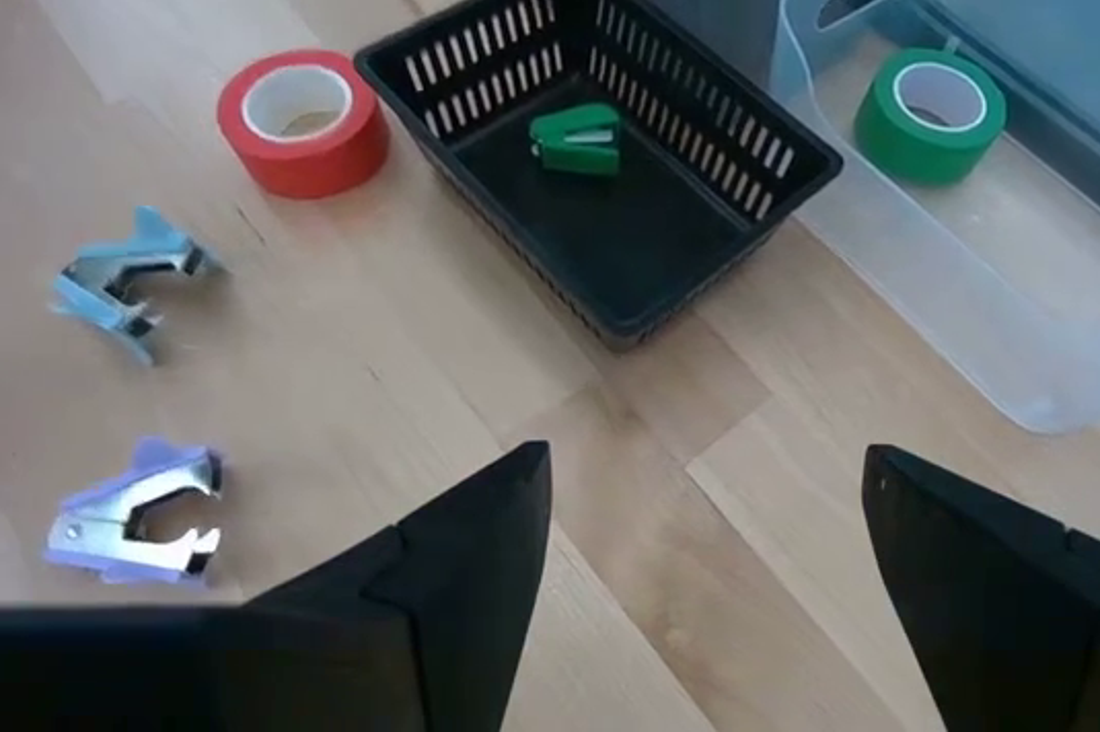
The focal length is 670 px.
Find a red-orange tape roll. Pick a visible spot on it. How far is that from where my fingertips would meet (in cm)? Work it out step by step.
Where the fingertips would meet: at (716, 473), depth: about 10.9 cm
Red-orange tape roll: at (299, 116), depth: about 29.4 cm
Forward = object depth - fingertip depth = 29.4 - 10.9 = 18.5 cm
Right of the fingertips: about -16.7 cm
Down from the fingertips: about -12.6 cm
Distance = sqrt(forward^2 + right^2 + down^2) = sqrt(18.5^2 + (-16.7)^2 + (-12.6)^2) = 27.9 cm
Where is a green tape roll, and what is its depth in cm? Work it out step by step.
Pixel: (930, 122)
Edge pixels: (870, 88), (987, 147)
Size in the image = sqrt((987 - 870)^2 + (147 - 88)^2) = 131 px
True size: about 5.8 cm
Depth = focal length * true size / size in the image = 670 * 5.8 / 131 = 29.7 cm
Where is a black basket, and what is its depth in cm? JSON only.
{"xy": [628, 239], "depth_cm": 28.7}
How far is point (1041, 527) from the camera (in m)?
0.075
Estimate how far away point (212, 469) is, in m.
0.214
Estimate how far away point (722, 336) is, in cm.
27.2
